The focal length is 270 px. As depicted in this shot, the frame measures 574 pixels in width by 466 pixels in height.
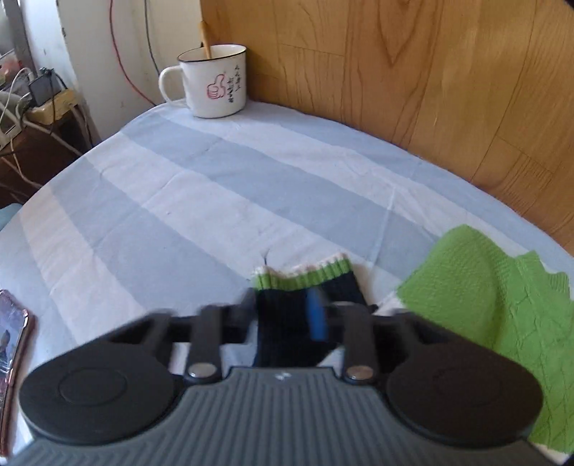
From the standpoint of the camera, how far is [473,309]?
5.50 inches

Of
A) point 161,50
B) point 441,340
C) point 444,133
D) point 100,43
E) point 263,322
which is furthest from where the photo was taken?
point 161,50

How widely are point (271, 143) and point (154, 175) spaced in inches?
5.20

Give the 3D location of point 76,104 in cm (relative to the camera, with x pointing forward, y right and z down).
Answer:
(32.6, -36.6, -22.9)

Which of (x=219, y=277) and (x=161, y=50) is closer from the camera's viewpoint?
(x=219, y=277)

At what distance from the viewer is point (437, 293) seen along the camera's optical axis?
15.0 cm

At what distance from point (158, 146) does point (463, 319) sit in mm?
349

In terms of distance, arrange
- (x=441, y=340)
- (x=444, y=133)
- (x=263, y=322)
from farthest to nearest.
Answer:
(x=444, y=133), (x=263, y=322), (x=441, y=340)

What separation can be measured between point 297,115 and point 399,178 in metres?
0.16

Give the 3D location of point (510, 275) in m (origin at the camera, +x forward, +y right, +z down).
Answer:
(0.155, 0.184, 0.034)

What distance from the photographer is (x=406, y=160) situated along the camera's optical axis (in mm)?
271

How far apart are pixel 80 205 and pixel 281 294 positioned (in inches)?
9.83

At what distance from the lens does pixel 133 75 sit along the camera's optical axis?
0.38 metres

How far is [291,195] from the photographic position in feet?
0.77

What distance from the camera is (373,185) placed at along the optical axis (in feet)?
0.80

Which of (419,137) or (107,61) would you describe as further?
(107,61)

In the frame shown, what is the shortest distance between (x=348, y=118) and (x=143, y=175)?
0.793 ft

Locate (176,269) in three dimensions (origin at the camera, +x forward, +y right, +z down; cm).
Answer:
(18.8, -8.0, 2.7)

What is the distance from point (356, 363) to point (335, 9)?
11.26 inches

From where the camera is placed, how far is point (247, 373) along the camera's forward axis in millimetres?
59

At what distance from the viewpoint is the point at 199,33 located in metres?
0.30

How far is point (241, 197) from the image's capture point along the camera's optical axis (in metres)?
0.23

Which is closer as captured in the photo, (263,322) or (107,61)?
(263,322)
